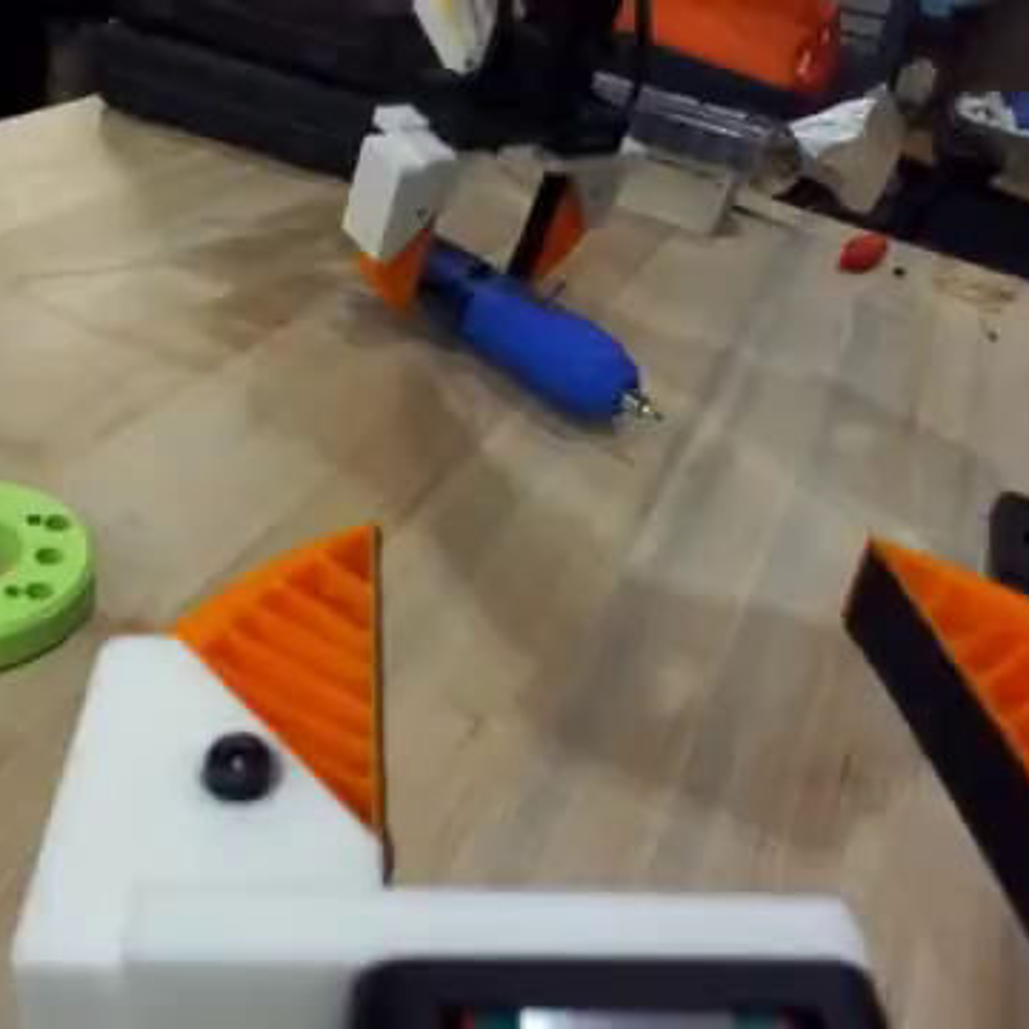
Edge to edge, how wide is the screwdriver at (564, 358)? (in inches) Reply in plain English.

Width-wise, the screwdriver at (564, 358) comes in at 1.8 in.

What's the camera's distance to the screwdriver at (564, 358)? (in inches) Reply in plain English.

In camera coordinates, the screwdriver at (564, 358) has a depth of 21.1 in.

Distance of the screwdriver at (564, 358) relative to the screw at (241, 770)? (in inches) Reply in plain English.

Measured in 3D, the distance from the screw at (241, 770) to the screwdriver at (564, 358) is 17.2 in.

